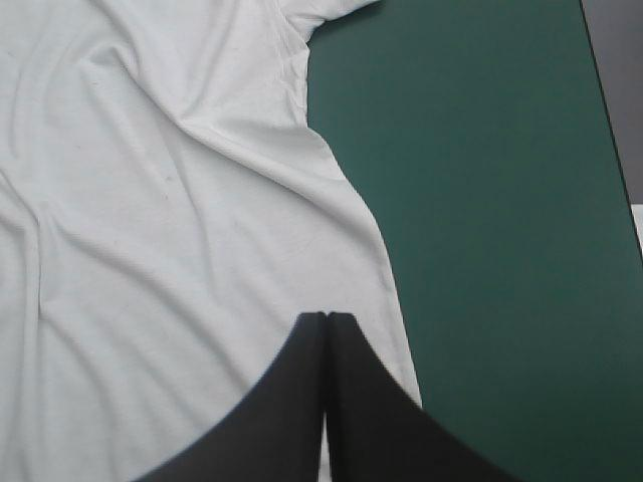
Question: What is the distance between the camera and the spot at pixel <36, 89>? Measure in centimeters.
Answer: 38.6 cm

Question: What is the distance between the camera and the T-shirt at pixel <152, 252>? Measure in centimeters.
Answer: 35.8 cm

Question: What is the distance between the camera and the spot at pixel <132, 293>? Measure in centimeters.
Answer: 35.2 cm

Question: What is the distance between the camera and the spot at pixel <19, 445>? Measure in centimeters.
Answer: 32.4 cm

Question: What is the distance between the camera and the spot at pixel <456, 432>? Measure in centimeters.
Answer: 33.2 cm

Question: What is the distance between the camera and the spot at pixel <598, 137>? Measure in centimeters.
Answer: 38.1 cm

